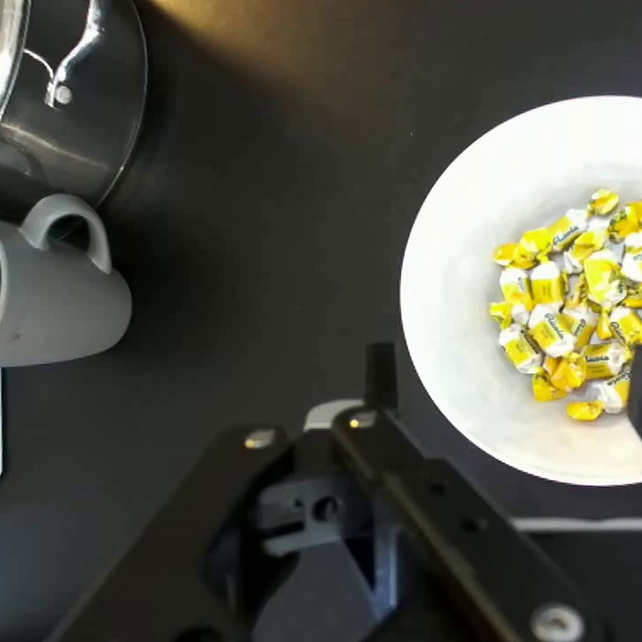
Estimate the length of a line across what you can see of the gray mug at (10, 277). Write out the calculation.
Real span ≈ 8.6 cm
Opposite edges: (0, 221), (27, 365)
Apparent span = √((27 − 0)² + (365 − 221)²) = 147 px
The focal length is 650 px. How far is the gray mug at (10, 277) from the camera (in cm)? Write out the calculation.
Depth = focal length × real span ÷ apparent span = 650 × 8.6 ÷ 147 = 38.0 cm
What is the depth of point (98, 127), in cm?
43.1
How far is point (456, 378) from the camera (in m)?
0.305
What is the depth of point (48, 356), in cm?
40.5
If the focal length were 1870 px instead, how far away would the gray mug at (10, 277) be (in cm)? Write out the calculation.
Depth = focal length × real span ÷ apparent span = 1870 × 8.6 ÷ 147 = 109.4 cm
